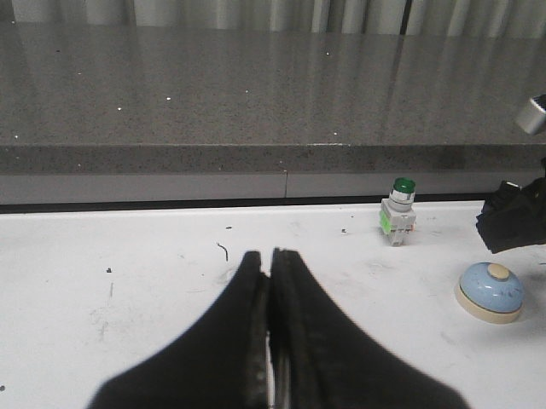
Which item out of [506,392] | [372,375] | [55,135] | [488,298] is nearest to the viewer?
[372,375]

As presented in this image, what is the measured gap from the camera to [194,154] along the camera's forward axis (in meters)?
0.51

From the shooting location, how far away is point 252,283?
0.326 ft

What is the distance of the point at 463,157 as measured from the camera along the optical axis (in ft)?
1.83

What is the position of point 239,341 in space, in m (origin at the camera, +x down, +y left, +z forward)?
(0.027, 0.006, 0.073)

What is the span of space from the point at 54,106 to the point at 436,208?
549 millimetres

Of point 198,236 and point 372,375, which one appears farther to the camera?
point 198,236

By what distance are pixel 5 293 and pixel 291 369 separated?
43.9 cm

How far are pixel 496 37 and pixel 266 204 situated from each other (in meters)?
0.92

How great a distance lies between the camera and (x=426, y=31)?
3.674ft

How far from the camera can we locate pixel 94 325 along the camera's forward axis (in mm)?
389

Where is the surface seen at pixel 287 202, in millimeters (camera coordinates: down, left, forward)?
(23, -19, 580)

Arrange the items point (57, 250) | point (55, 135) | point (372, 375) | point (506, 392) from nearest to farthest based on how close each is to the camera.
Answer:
point (372, 375)
point (506, 392)
point (57, 250)
point (55, 135)

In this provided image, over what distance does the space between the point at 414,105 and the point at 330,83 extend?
0.15 m

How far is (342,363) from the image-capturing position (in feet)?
0.22

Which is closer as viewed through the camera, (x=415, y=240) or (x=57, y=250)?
(x=57, y=250)

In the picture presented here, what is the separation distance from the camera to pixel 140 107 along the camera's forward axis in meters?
0.60

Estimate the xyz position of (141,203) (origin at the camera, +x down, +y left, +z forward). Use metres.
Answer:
(0.023, 0.176, 0.556)

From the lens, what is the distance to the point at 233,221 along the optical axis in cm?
53.7

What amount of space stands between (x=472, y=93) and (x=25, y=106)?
0.69m

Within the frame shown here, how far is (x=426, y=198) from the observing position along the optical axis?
60.3 centimetres

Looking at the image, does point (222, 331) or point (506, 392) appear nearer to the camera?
point (222, 331)

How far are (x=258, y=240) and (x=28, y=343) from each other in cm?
25.1
